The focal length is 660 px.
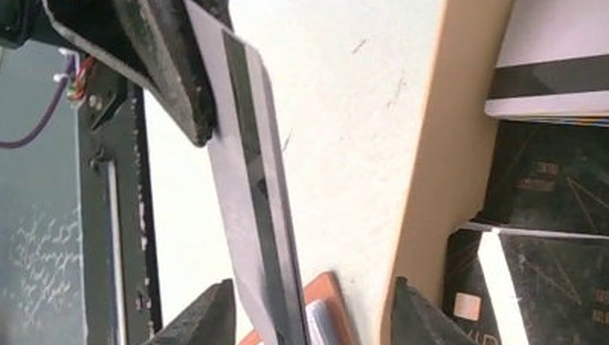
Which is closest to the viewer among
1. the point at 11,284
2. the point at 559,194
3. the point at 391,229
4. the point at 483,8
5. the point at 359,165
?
the point at 559,194

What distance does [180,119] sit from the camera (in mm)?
148

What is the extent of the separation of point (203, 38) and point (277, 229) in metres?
0.042

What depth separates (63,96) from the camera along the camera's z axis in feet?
2.296

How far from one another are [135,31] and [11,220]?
72.6 cm

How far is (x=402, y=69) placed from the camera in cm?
30.5

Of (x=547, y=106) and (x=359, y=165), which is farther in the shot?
(x=359, y=165)

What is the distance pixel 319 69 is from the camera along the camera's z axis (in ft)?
1.168

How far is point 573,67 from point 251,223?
0.428ft

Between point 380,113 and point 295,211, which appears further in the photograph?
point 295,211

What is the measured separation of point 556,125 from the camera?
0.718ft

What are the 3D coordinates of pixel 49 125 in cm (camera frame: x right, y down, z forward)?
(-27.7, -4.9, 72.7)

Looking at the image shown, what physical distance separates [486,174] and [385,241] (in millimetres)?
69

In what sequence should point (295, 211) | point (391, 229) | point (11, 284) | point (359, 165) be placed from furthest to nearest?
point (11, 284), point (295, 211), point (359, 165), point (391, 229)

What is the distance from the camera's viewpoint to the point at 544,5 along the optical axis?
23.1 cm

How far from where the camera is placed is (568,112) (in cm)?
20.9

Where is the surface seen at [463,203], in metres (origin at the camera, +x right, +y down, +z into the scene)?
(0.058, 0.012, 0.241)

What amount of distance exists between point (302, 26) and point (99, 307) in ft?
1.027

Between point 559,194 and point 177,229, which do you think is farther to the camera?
point 177,229

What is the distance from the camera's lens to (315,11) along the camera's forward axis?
367 mm

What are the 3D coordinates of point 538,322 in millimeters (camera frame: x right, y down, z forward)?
(75, 48, 206)

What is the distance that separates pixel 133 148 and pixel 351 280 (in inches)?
11.31

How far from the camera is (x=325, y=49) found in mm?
354
